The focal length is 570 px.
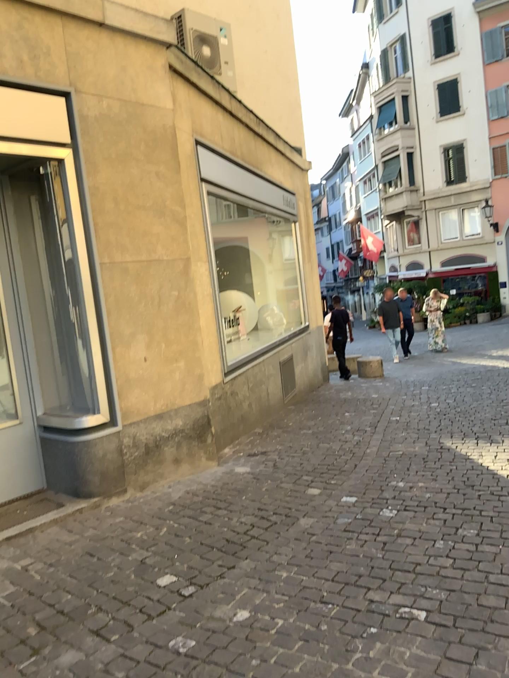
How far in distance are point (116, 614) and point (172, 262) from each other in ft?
8.94

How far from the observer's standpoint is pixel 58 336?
4.36m

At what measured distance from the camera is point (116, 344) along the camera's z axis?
412 centimetres

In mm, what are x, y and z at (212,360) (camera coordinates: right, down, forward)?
(-354, 246, 4863)

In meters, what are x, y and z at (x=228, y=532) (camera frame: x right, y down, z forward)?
(-0.15, 1.20, 3.38)

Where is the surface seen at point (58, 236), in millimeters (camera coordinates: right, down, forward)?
(-1463, -720, 4250)

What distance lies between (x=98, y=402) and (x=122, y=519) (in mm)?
853

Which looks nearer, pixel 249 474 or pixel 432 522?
pixel 432 522

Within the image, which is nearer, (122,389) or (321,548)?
(321,548)

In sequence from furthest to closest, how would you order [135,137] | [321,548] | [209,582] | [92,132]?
[135,137] → [92,132] → [321,548] → [209,582]

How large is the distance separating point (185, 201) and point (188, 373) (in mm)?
1425

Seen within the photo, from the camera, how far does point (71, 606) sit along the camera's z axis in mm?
2625

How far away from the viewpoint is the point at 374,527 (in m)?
3.30

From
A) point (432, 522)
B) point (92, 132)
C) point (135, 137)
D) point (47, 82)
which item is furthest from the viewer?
point (135, 137)

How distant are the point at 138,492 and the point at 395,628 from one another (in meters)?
2.38

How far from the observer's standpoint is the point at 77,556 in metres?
3.17

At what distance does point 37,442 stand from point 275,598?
2401mm

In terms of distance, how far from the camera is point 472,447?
4.85 metres

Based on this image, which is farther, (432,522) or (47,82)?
(47,82)

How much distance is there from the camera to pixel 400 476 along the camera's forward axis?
4.21 metres

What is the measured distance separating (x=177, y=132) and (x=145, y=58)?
0.59 meters

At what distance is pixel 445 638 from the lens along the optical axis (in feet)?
7.12

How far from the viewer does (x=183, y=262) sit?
4.64 meters
